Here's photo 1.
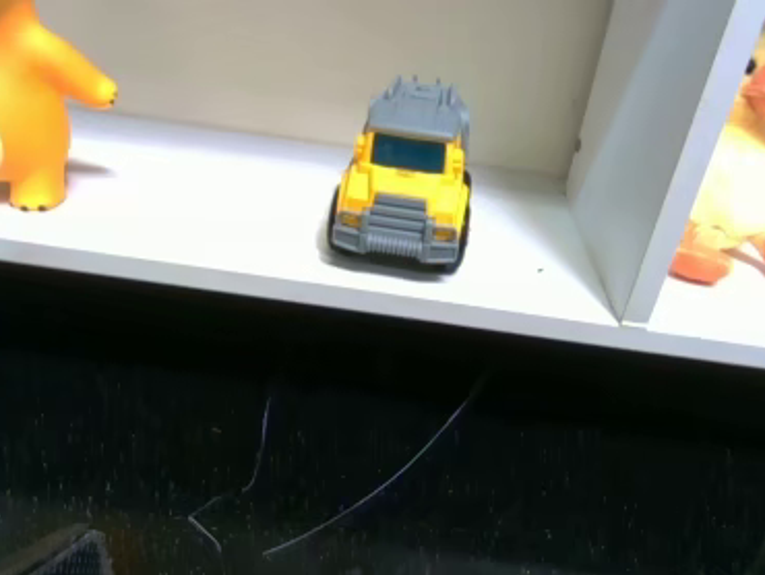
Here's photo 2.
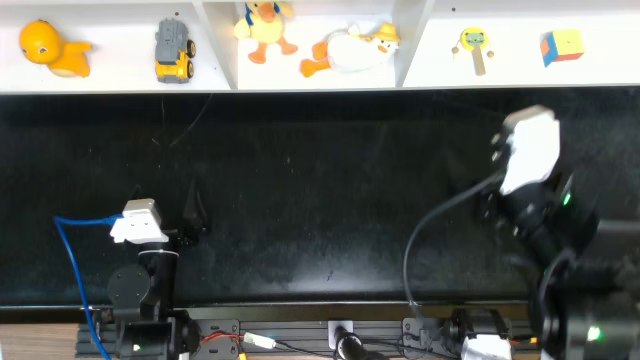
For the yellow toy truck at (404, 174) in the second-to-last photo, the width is 0.06 metres.
